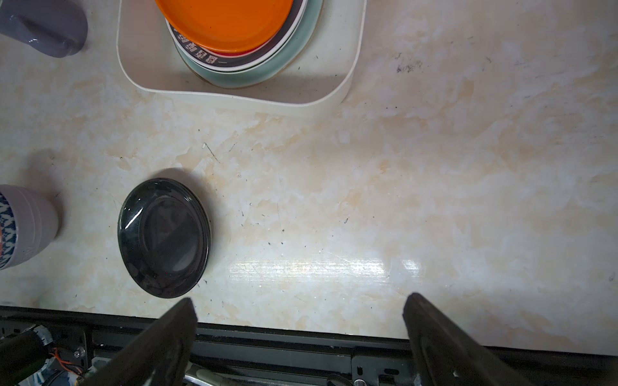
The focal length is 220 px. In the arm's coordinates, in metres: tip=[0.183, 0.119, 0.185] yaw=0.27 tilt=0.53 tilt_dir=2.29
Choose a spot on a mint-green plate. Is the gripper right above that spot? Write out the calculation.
Mint-green plate: at (232, 79)
Where the gripper would land: (334, 228)
Offset right in the picture ≈ -0.115 m
Offset up in the picture ≈ 0.167 m
Picture right, in the arm's axes = (cos(yaw), sin(yaw)) = (cos(0.27), sin(0.27)) = (0.964, 0.267)
Picture up, in the arm's axes = (-sin(yaw), cos(yaw)) = (-0.267, 0.964)
Move = offset right × picture right + offset up × picture up = -0.115 × (0.964, 0.267) + 0.167 × (-0.267, 0.964) = (-0.155, 0.130) m
Goal = tip + move = (0.183, 0.119) + (-0.155, 0.130) = (0.028, 0.249) m
Length of the move = √((-0.155)² + 0.130²) = 0.202 m
Lined up (within 0.02 m)? 0.202 ≥ 0.02, so no
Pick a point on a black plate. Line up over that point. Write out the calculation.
Black plate: at (164, 227)
Where the gripper would land: (334, 228)
Offset right in the picture ≈ -0.240 m
Offset up in the picture ≈ -0.006 m
Picture right, in the arm's axes = (cos(yaw), sin(yaw)) = (cos(0.27), sin(0.27)) = (0.964, 0.267)
Picture up, in the arm's axes = (-sin(yaw), cos(yaw)) = (-0.267, 0.964)
Move = offset right × picture right + offset up × picture up = -0.240 × (0.964, 0.267) + (-0.006) × (-0.267, 0.964) = (-0.230, -0.070) m
Goal = tip + move = (0.183, 0.119) + (-0.230, -0.070) = (-0.047, 0.049) m
Length of the move = √((-0.230)² + (-0.070)²) = 0.240 m
Already lined up (within 0.02 m)? 0.240 ≥ 0.02, so no
